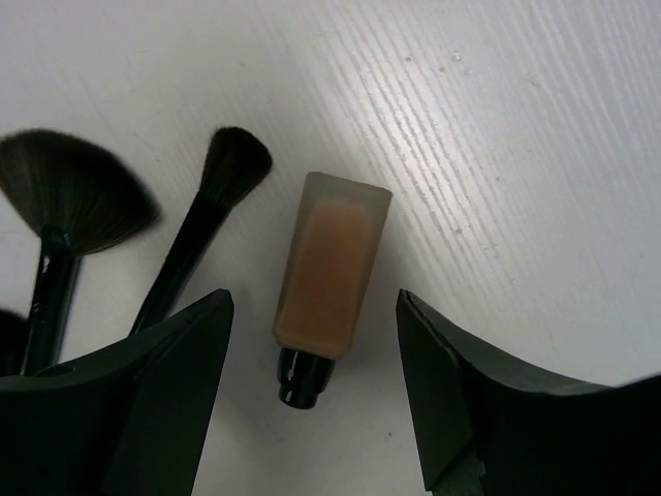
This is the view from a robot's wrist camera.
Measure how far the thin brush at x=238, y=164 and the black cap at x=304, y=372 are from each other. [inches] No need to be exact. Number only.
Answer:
3
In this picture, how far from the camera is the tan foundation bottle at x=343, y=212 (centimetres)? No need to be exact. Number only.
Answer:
14
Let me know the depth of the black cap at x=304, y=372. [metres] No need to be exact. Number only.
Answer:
0.17
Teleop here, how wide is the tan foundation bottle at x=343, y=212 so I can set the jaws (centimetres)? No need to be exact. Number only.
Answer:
3
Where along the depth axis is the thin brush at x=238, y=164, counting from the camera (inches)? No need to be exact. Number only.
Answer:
6
